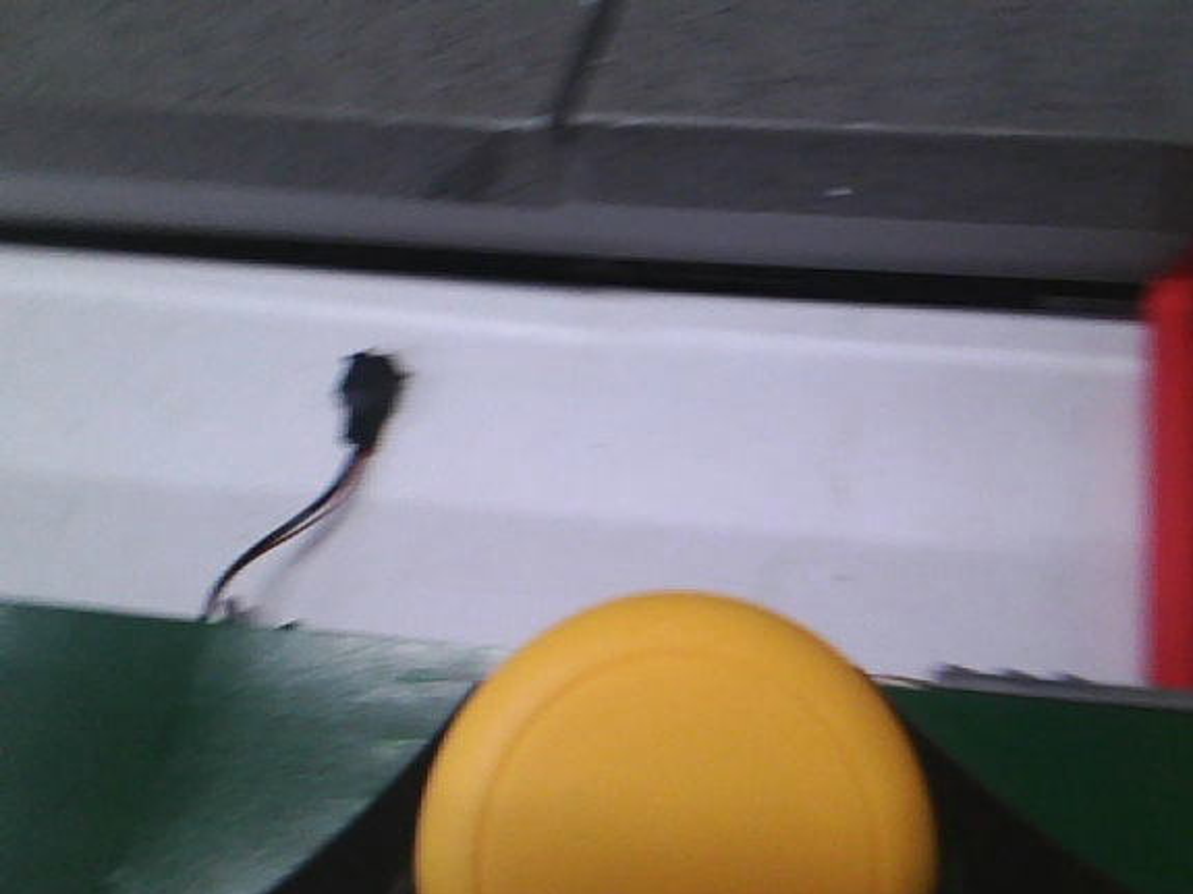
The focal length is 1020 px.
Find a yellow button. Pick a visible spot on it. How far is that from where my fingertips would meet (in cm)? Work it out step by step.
Where the fingertips would meet: pixel (683, 754), depth ≈ 11.7 cm
Yellow button: pixel (675, 803), depth ≈ 7.8 cm
Ahead = object depth - fingertip depth = 7.8 - 11.7 = -3.9 cm
Right of the fingertips ≈ -0.2 cm
Down from the fingertips ≈ -0.7 cm
Straight-line distance = sqrt(ahead^2 + right^2 + down^2) = sqrt((-3.9)^2 + (-0.2)^2 + (-0.7)^2) = 4.0 cm
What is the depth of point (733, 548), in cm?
36.3
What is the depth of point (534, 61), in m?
0.357
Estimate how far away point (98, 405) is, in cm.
43.5
